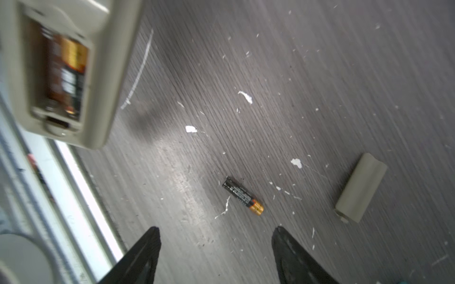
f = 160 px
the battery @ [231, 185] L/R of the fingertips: right
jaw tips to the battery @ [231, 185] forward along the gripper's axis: 5.4 cm
